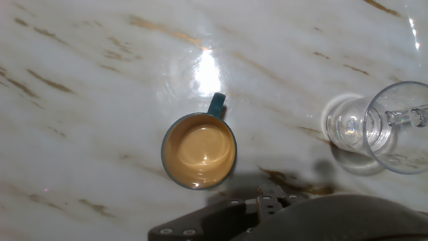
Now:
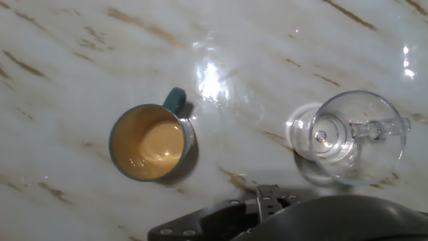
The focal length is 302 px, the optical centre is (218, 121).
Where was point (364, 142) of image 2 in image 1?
[400, 129]
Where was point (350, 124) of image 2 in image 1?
[386, 112]
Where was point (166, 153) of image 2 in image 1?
[205, 157]
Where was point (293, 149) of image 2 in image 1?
[329, 141]
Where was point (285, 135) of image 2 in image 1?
[320, 128]
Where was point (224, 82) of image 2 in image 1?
[254, 81]
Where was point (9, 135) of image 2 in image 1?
[42, 155]
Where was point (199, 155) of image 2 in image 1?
[237, 156]
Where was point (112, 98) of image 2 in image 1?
[143, 108]
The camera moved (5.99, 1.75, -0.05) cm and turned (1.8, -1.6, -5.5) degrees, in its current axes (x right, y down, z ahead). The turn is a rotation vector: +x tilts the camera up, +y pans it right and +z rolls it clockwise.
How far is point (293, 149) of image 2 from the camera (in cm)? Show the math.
In image 1: (329, 141)
Lens distortion: small
With the camera's turn undone = (329, 141) rotated by (-1.8, 1.6, 5.5) degrees = (336, 162)
Parallax in x = 336 − 293 = 43 px
Pixels from centre = 336 − 218 = 118 px
Depth = (focal length × move right − pixels from centre × move ahead) / parallax = (302 × 5.99 − 118 × (-0.05)) / 43 = (1808.98 − (-5.9)) / 43 = 1814.88 / 43 = 42.2 cm
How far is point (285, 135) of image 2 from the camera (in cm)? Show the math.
In image 1: (320, 128)
Lens distortion: small
With the camera's turn undone = (320, 128) rotated by (-1.8, 1.6, 5.5) degrees = (328, 148)
Parallax in x = 328 − 285 = 43 px
Pixels from centre = 328 − 218 = 110 px
Depth = (focal length × move right − pixels from centre × move ahead) / parallax = (302 × 5.99 − 110 × (-0.05)) / 43 = (1808.98 − (-5.5)) / 43 = 1814.48 / 43 = 42.2 cm
